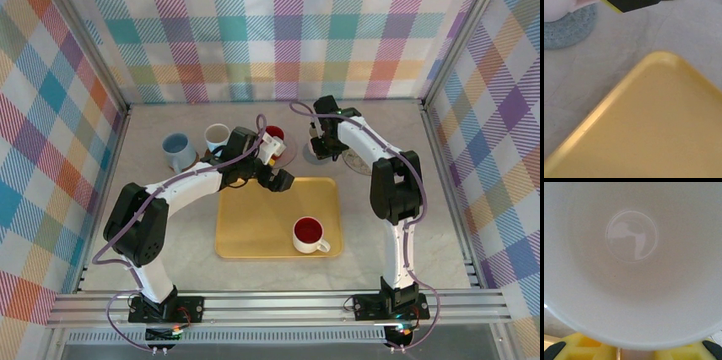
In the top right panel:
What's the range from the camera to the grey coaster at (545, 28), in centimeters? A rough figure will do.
Its depth is about 25 cm.
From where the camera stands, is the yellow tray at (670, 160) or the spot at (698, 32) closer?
The closer one is the yellow tray at (670, 160).
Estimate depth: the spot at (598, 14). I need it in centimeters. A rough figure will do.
I'd say 29 cm.
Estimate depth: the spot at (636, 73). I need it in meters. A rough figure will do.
Estimated at 0.26 m.
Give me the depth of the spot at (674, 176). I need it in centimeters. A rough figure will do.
I'd say 23 cm.
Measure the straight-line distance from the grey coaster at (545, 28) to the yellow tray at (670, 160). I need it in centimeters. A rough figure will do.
Estimated: 18 cm.
